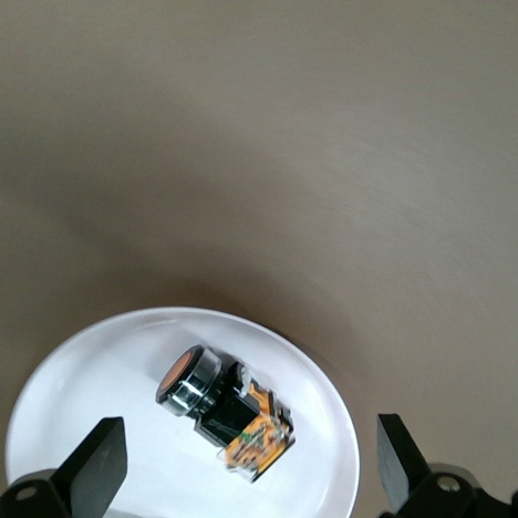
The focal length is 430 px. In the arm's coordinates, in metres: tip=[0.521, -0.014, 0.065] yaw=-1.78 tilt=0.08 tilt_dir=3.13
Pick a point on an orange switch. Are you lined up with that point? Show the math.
Orange switch: pixel (224, 411)
Spot straight below the gripper: (255, 357)
Gap right in the picture ≈ -0.015 m
Gap up in the picture ≈ -0.015 m
Picture right, in the arm's axes = (cos(yaw), sin(yaw)) = (cos(-1.78), sin(-1.78)) = (-0.208, -0.978)
Picture up, in the arm's axes = (-sin(yaw), cos(yaw)) = (0.978, -0.208)
Move = gap right × picture right + gap up × picture up = -0.015 × (-0.208, -0.978) + (-0.015) × (0.978, -0.208) = (-0.012, 0.018) m
Goal = tip + move = (0.521, -0.014) + (-0.012, 0.018) = (0.509, 0.004) m
Distance to move = √((-0.012)² + 0.018²) = 0.022 m
Lined up (within 0.02 m)? 0.022 ≥ 0.02, so no
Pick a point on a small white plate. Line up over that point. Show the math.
Small white plate: pixel (79, 411)
Spot straight below the gripper: (255, 357)
Gap right in the picture ≈ -0.097 m
Gap up in the picture ≈ -0.030 m
Picture right, in the arm's axes = (cos(yaw), sin(yaw)) = (cos(-1.78), sin(-1.78)) = (-0.208, -0.978)
Picture up, in the arm's axes = (-sin(yaw), cos(yaw)) = (0.978, -0.208)
Move = gap right × picture right + gap up × picture up = -0.097 × (-0.208, -0.978) + (-0.030) × (0.978, -0.208) = (-0.009, 0.101) m
Goal = tip + move = (0.521, -0.014) + (-0.009, 0.101) = (0.512, 0.087) m
Distance to move = √((-0.009)² + 0.101²) = 0.101 m
Lined up before moving (within 0.02 m)? 0.101 ≥ 0.02, so no
